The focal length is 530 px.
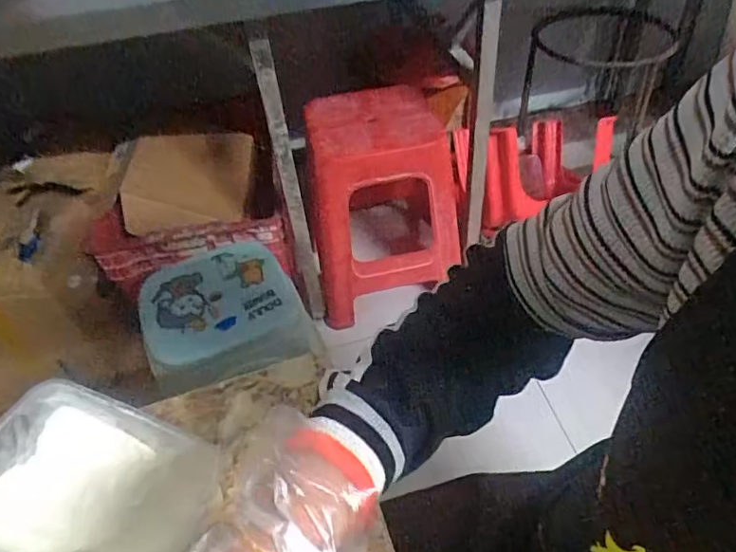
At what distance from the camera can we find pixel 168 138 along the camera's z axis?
1253mm

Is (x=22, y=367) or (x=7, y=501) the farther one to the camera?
(x=22, y=367)

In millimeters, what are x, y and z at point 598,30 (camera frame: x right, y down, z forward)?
(737, -782, 1686)

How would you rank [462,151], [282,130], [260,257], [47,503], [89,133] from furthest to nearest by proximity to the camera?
[462,151] → [89,133] → [260,257] → [282,130] → [47,503]

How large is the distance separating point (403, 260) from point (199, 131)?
564 millimetres

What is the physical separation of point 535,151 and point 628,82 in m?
0.497

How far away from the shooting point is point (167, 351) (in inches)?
33.86

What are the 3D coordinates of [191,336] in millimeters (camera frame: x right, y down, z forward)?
(-293, 100, 892)

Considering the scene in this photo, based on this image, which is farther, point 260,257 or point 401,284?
point 401,284

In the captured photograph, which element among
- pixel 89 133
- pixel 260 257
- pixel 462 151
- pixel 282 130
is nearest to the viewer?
pixel 282 130

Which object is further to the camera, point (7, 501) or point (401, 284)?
point (401, 284)

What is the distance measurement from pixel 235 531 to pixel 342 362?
0.950 meters

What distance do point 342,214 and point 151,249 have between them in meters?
0.390

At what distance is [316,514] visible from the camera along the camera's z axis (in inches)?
9.86

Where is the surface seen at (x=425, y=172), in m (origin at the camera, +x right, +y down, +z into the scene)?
(0.114, -0.206, 1.056)

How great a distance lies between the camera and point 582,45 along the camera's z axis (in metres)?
1.679

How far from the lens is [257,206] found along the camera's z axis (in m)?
1.449

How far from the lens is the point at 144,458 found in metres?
0.471

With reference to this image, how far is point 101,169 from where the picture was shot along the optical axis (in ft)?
4.233

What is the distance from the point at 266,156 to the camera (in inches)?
53.17

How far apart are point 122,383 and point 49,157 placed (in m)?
0.547

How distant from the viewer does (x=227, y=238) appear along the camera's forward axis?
3.556 feet

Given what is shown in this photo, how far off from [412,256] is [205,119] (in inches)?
21.42
